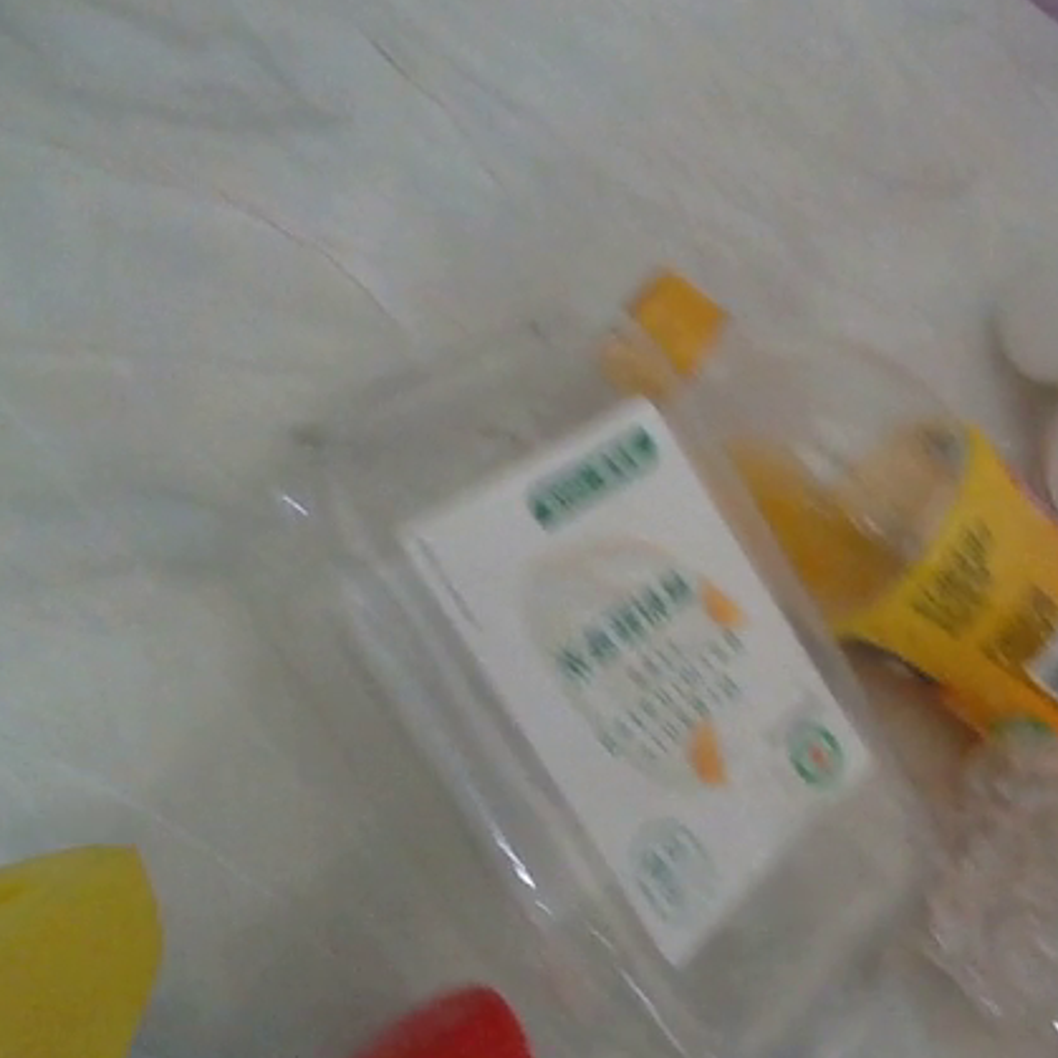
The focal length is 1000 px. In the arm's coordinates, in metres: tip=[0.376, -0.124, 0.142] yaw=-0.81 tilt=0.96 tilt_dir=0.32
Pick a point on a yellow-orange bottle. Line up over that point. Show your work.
Yellow-orange bottle: pixel (905, 526)
Going straight down, the gripper lands at: (321, 913)
Error right in the image ≈ 0.104 m
Error up in the image ≈ 0.079 m
Image right, in the arm's axes = (cos(yaw), sin(yaw)) = (cos(-0.81), sin(-0.81)) = (0.689, -0.724)
Image up, in the arm's axes = (-sin(yaw), cos(yaw)) = (0.724, 0.689)
Move = error right × image right + error up × image up = 0.104 × (0.689, -0.724) + 0.079 × (0.724, 0.689) = (0.129, -0.021) m
Target = tip + move = (0.376, -0.124) + (0.129, -0.021) = (0.505, -0.145) m
Length of the move = √(0.129² + (-0.021)²) = 0.131 m
Already lined up (within 0.02 m)? 0.131 ≥ 0.02, so no
